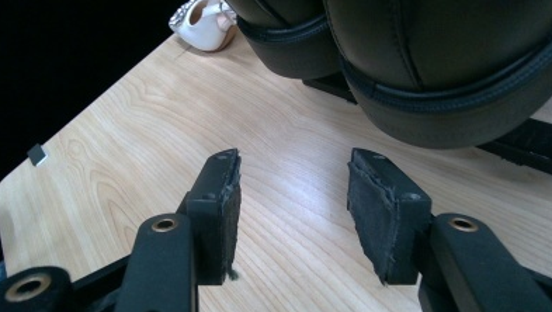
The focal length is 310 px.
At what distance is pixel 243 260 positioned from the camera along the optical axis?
231 millimetres

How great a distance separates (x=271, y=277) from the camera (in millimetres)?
216

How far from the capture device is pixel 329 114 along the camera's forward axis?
0.285 m

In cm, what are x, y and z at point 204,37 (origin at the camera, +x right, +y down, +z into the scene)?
(-9.5, -15.7, 40.1)

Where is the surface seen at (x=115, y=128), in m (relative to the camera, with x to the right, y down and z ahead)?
(-0.213, -0.036, 0.400)

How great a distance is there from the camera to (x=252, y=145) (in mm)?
296

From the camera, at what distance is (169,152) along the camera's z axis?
33.4 cm

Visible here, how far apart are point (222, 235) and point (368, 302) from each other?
15.0 centimetres

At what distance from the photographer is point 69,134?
0.436m

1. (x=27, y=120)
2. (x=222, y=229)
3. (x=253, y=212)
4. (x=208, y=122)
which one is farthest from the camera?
(x=27, y=120)

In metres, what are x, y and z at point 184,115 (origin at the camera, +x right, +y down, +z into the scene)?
(-0.109, -0.048, 0.363)

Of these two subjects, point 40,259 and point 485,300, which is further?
point 40,259

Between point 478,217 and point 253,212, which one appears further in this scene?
point 253,212

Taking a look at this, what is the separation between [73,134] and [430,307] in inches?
19.45

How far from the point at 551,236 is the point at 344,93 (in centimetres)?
17.5

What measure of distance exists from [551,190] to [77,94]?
0.713 m

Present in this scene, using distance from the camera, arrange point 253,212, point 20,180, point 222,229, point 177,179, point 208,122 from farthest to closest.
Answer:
point 20,180 > point 208,122 > point 177,179 > point 253,212 > point 222,229

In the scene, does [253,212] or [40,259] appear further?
[40,259]

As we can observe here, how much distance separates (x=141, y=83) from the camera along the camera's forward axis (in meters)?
0.446

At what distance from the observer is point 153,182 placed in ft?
1.036

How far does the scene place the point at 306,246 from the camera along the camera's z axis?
220 millimetres

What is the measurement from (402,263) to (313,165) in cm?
18.1

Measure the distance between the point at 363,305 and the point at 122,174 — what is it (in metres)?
0.283
